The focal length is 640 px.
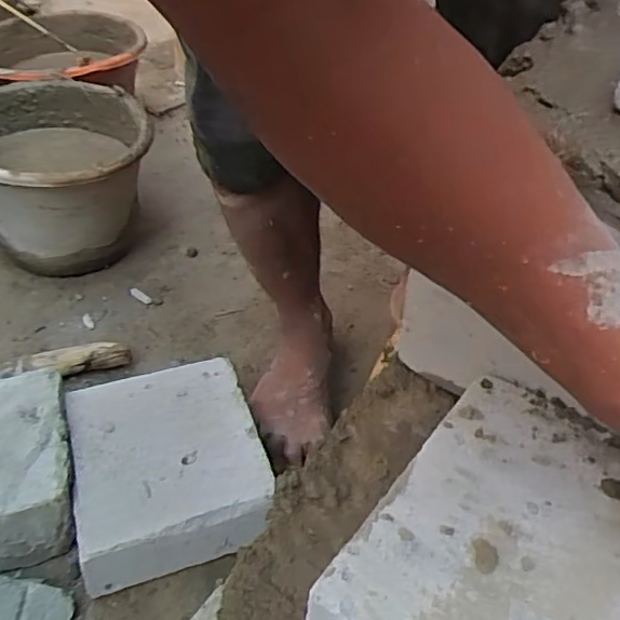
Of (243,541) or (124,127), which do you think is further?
(124,127)

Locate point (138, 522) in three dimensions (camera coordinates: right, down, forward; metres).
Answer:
(-0.160, 0.198, 0.594)

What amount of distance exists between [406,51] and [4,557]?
61.6 centimetres

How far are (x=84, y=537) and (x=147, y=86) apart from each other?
3.582 ft

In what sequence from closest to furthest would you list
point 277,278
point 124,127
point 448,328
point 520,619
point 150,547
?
point 520,619, point 448,328, point 150,547, point 277,278, point 124,127

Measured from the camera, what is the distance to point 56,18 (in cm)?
126.2

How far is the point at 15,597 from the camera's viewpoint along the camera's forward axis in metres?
0.569

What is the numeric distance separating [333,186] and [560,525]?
0.767 ft

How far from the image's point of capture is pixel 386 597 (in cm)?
31.8

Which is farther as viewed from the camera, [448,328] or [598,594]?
[448,328]

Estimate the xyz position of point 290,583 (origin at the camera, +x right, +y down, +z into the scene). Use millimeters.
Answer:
(-13, 173, 402)

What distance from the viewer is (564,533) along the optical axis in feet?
1.146

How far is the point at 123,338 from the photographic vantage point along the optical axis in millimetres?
852

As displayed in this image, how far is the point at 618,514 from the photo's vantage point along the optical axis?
1.180 ft

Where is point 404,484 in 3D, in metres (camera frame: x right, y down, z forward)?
(0.055, 0.101, 0.367)

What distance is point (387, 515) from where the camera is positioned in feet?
1.155

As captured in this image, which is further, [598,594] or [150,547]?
[150,547]

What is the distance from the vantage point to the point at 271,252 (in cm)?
65.4

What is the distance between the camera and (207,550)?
0.627m

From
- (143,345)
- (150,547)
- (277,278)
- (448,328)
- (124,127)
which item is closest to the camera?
(448,328)

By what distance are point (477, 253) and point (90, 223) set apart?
2.846 feet

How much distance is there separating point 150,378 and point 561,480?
19.31 inches

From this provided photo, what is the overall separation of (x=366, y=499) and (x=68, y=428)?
0.369 meters
